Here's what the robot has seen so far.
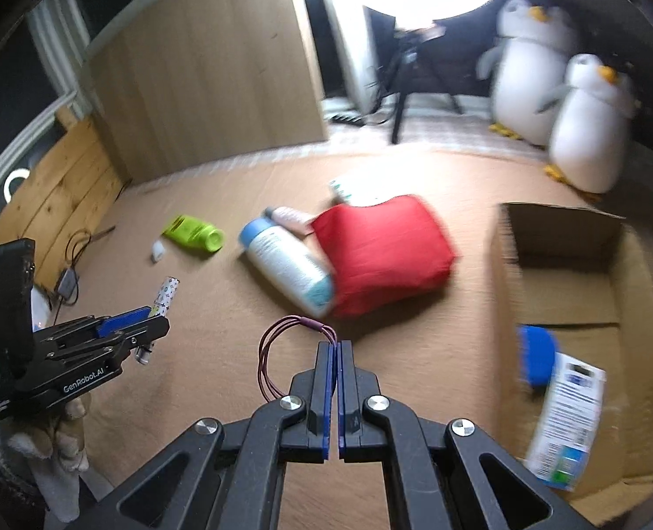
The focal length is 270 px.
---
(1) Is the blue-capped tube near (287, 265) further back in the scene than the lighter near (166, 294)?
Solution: Yep.
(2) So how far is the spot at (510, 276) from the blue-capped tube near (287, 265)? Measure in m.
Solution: 0.189 meters.
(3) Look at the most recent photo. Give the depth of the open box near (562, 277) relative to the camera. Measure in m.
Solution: 0.191 meters.
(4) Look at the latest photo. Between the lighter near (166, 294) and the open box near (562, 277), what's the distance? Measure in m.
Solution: 0.363 meters.
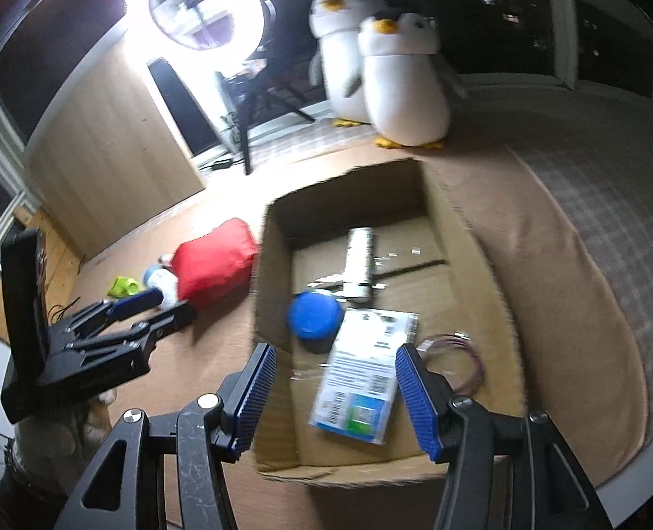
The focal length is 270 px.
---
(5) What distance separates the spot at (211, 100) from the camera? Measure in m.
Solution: 0.461 meters.
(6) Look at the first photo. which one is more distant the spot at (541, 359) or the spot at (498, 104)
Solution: The spot at (498, 104).
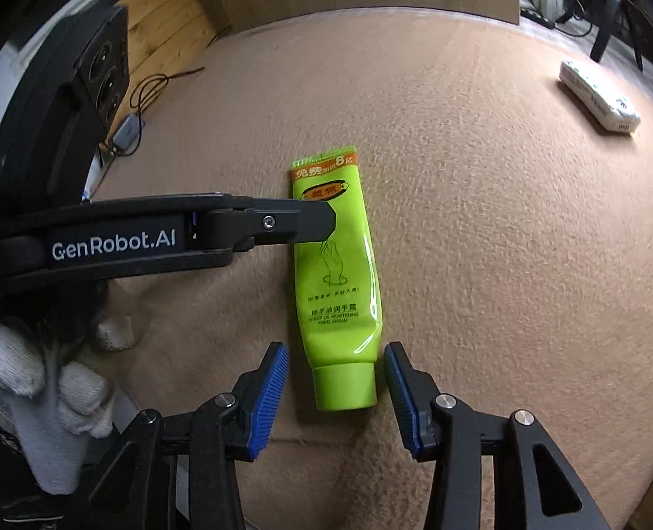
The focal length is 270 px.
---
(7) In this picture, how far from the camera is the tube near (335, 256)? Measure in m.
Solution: 0.131 meters.
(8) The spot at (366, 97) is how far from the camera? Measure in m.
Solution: 0.186 meters.
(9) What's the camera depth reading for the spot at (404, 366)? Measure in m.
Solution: 0.094 meters.
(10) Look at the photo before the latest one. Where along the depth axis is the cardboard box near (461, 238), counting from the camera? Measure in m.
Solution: 0.195 meters.
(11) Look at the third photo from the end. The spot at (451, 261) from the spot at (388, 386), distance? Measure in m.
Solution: 0.116 meters.
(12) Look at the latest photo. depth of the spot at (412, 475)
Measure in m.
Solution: 0.097 meters.
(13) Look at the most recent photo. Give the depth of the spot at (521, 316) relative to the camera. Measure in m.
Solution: 0.105 meters.
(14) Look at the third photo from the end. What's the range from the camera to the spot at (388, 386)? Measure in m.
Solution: 0.193 meters.
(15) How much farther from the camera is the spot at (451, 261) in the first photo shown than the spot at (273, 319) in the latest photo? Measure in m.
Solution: 0.066 meters.
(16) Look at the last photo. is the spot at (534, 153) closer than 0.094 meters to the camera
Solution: Nope.
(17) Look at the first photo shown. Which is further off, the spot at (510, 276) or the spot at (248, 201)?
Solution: The spot at (248, 201).
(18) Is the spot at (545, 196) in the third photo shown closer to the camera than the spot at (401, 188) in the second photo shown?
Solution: Yep.
